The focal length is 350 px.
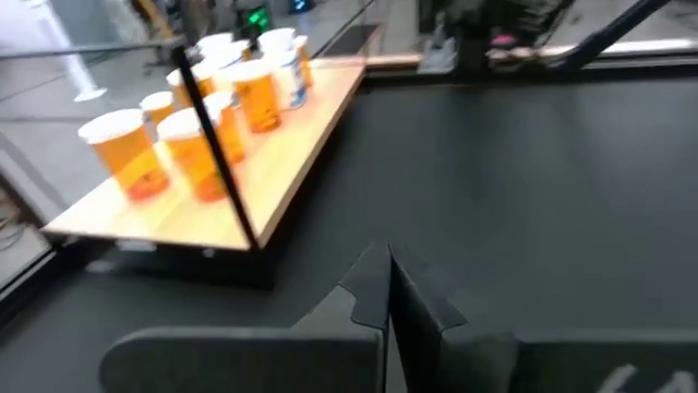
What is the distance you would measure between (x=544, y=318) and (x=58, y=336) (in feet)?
1.124

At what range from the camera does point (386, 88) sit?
22.36 inches

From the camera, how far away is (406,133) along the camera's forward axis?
443 mm

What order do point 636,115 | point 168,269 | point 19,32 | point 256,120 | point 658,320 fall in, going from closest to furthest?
1. point 658,320
2. point 168,269
3. point 256,120
4. point 636,115
5. point 19,32

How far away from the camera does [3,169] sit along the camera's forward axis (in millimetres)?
267

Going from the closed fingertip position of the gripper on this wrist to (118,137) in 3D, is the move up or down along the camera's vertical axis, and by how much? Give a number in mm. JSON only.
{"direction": "up", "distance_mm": 69}

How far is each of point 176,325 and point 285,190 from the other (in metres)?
0.129

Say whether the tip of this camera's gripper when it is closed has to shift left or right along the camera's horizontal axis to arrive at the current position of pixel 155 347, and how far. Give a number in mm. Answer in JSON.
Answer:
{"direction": "left", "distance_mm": 29}

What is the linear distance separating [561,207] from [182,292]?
12.71 inches

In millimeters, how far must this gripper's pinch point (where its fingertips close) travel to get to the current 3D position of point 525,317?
166

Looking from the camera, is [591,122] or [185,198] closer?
[185,198]

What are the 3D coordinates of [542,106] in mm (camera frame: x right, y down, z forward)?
(248, -122, 457)

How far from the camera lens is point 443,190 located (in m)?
0.342

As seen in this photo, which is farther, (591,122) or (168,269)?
(591,122)

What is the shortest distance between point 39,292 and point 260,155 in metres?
0.217

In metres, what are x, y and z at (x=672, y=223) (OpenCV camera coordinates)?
(0.251, 0.018, 0.274)

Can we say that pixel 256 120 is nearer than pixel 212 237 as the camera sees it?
No

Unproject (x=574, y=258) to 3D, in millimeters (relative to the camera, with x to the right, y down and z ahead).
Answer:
(164, 43, 259)

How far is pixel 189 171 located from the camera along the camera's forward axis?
282 mm

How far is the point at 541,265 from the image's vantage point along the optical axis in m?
0.257

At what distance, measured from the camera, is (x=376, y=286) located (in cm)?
7.4

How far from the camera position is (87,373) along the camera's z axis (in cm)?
23.2

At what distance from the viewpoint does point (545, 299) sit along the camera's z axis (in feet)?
0.770

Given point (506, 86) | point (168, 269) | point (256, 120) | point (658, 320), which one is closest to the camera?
point (658, 320)

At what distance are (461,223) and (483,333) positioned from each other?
25.8cm

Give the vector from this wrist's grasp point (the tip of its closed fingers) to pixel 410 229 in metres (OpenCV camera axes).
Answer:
(0.040, 0.007, 0.195)

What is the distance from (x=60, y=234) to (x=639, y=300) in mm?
434
